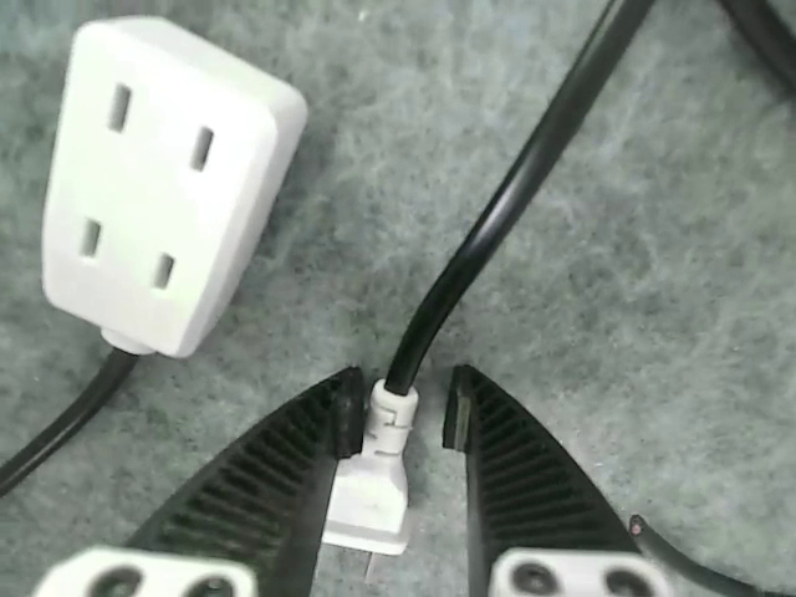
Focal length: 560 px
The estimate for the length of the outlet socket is 5 centimeters.
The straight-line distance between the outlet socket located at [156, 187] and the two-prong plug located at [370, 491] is 7 centimeters.
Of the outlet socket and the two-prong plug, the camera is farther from the two-prong plug.
